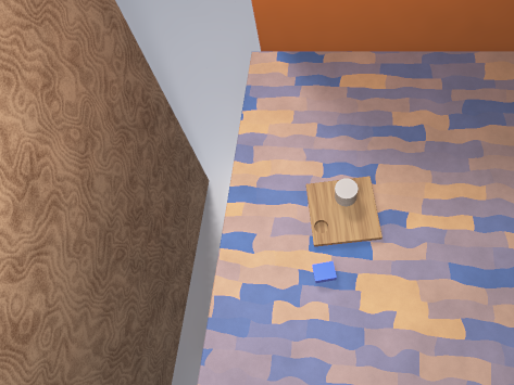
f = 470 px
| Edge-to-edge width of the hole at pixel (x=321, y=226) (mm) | 26 mm |
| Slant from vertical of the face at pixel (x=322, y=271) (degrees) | 90° |
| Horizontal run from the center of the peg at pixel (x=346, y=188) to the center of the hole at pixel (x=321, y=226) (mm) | 77 mm |
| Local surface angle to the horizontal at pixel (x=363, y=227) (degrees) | 0° |
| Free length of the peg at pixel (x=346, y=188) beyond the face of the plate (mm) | 36 mm |
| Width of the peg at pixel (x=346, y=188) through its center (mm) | 42 mm |
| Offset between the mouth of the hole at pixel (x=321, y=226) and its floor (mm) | 10 mm |
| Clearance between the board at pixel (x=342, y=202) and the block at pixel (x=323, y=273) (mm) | 36 mm |
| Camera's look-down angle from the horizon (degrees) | 64° |
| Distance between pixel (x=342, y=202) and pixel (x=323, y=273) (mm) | 139 mm |
